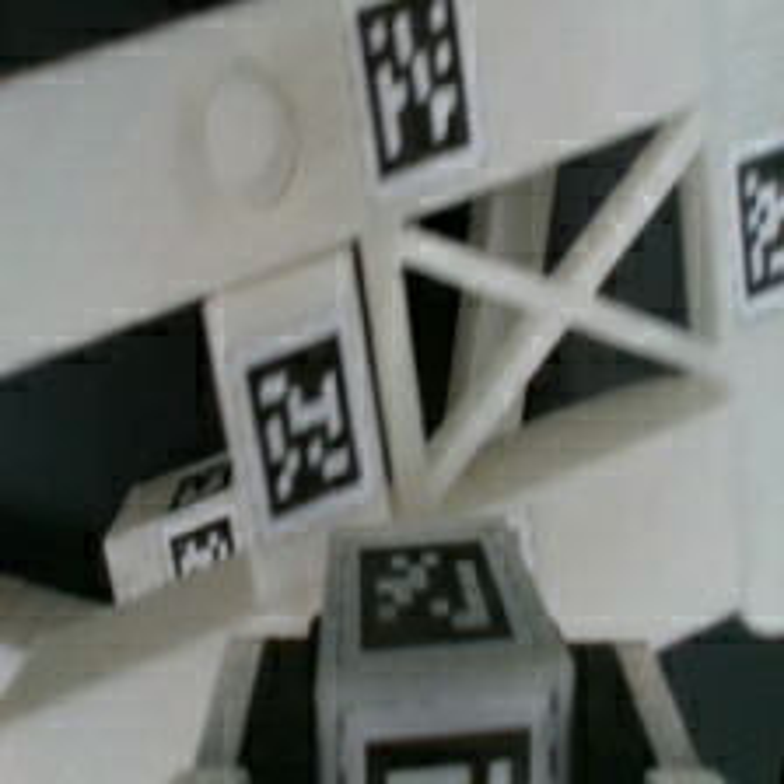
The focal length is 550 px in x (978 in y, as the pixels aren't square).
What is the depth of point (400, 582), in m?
0.07
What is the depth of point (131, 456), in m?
0.21
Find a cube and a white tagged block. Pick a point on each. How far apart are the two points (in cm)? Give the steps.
Cube: at (180, 523), depth ≈ 18.4 cm
White tagged block: at (288, 351), depth ≈ 11.4 cm
Offset in the image plane ≈ 5.8 cm
Depth offset = 18.4 − 11.4 = 7.0 cm
Total distance = √(offset in the image plane² + depth offset²) = √(5.8² + 7.0²) = 9.1 cm
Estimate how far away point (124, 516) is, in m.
0.19
